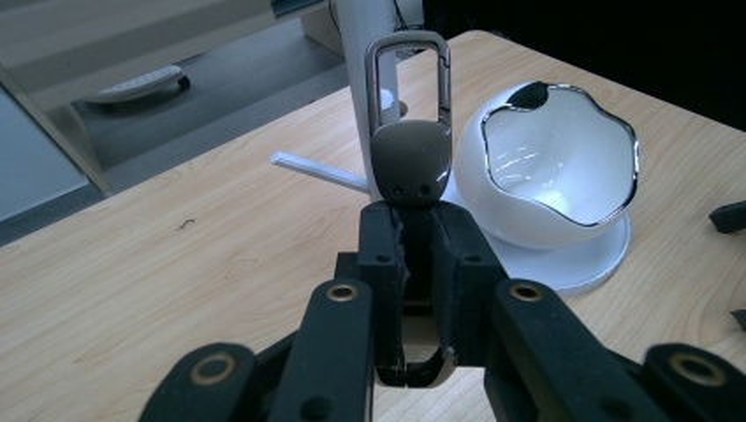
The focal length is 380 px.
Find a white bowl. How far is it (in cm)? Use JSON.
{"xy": [548, 155], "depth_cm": 33.9}
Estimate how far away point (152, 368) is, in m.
0.290
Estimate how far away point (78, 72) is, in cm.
112.5
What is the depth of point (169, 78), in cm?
160.7
